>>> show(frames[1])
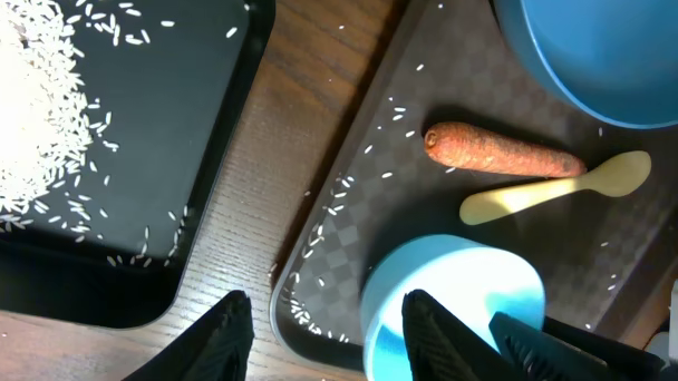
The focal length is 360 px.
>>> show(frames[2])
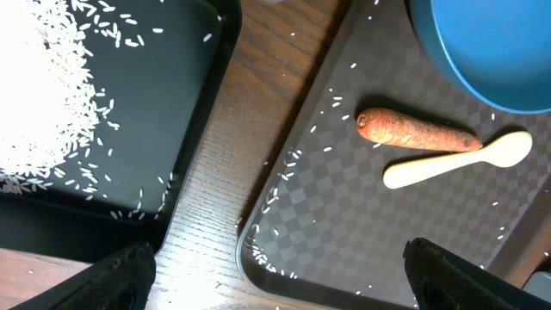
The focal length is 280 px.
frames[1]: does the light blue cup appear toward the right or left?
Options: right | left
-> right
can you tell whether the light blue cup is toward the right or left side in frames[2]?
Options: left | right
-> right
